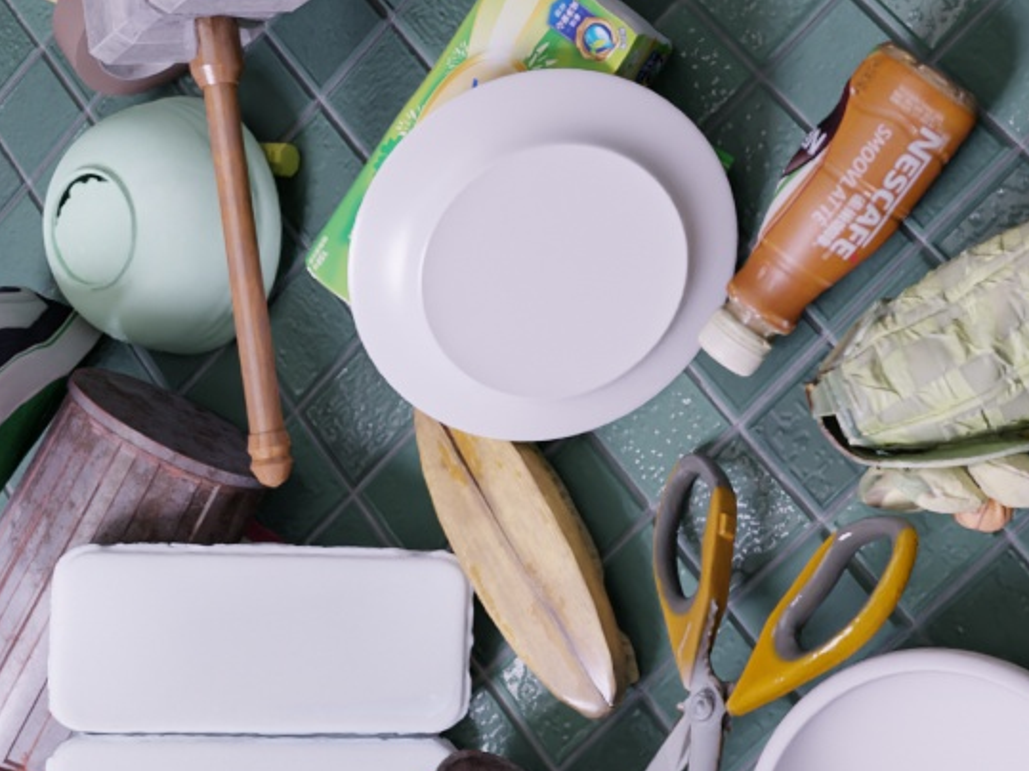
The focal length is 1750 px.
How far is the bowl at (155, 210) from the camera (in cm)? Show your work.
Endpoints: (41, 224), (283, 224)
Real size ≈ 13.6 cm
Size in pixels = 283 - 41 = 242 px
Depth = focal length × real size / size in pixels = 1750 × 13.6 / 242 = 98.3 cm
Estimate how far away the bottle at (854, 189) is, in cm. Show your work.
Endpoints: (935, 69), (715, 362)
Real size ≈ 17.1 cm
Size in pixels = √((935 - 715)² + (362 - 69)²) = 366 px
Depth = focal length × real size / size in pixels = 1750 × 17.1 / 366 = 81.8 cm
